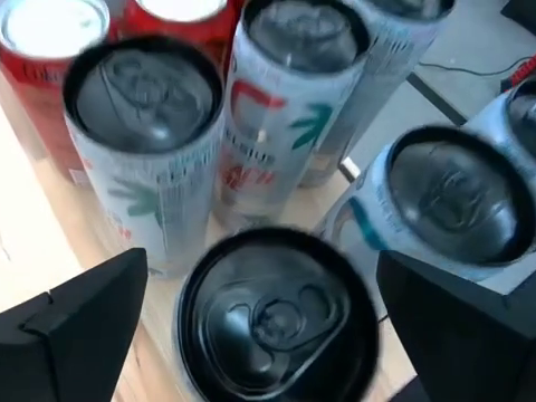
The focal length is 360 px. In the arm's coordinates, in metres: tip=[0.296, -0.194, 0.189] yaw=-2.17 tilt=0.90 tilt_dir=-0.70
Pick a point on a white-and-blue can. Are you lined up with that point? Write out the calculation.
White-and-blue can: pixel (277, 318)
Where the gripper would land, going straight down: (250, 291)
Error right in the image ≈ 0.010 m
Error up in the image ≈ -0.009 m
Image right, in the arm's axes = (cos(yaw), sin(yaw)) = (cos(-2.17), sin(-2.17)) = (-0.564, -0.826)
Image up, in the arm's axes = (-sin(yaw), cos(yaw)) = (0.826, -0.564)
Move = error right × image right + error up × image up = 0.010 × (-0.564, -0.826) + (-0.009) × (0.826, -0.564) = (-0.013, -0.003) m
Goal = tip + move = (0.296, -0.194) + (-0.013, -0.003) = (0.283, -0.197) m
Length of the move = √((-0.013)² + (-0.003)²) = 0.013 m
Lined up (within 0.02 m)? 0.013 < 0.02, so yes
